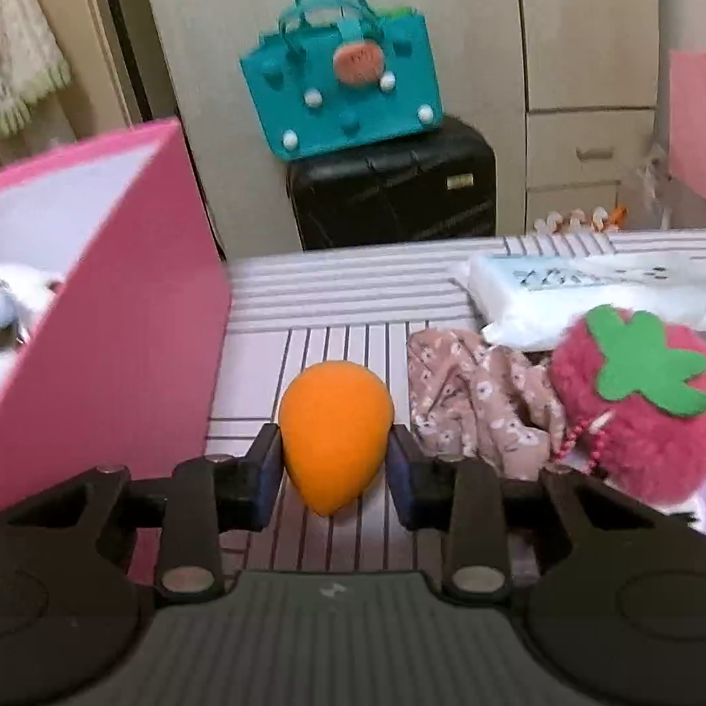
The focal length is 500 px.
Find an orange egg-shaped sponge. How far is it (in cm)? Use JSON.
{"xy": [334, 435], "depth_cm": 14.3}
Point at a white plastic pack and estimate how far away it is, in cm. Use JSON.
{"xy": [614, 290], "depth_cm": 17.6}
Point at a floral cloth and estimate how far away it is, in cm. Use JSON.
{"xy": [476, 408], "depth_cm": 14.7}
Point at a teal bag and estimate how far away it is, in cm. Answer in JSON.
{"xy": [344, 69], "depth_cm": 68.6}
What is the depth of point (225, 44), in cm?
82.9
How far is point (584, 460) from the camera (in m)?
0.128
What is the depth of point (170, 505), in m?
0.083
